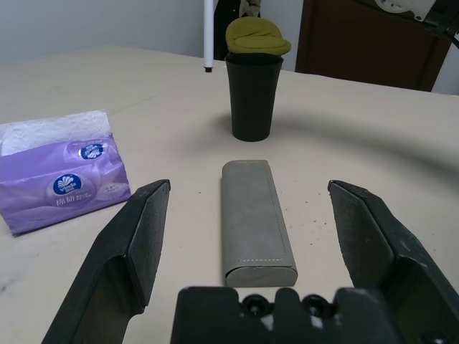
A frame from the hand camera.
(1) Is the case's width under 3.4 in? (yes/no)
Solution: yes
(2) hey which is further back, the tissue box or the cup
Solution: The cup is further away.
